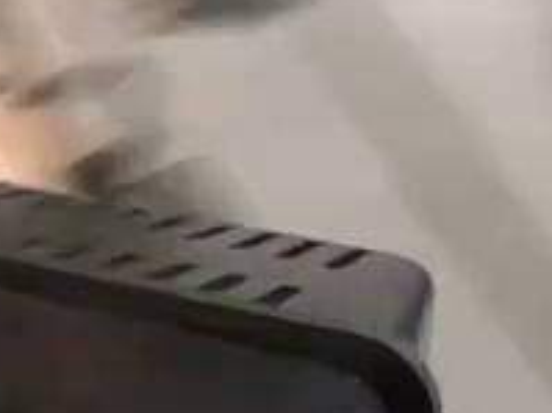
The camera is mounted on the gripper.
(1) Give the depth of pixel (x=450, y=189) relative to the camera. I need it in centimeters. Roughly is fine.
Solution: roughly 224 cm
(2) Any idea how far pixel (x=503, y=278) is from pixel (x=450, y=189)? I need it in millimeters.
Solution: roughly 265 mm
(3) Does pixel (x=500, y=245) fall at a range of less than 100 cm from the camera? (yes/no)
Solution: no
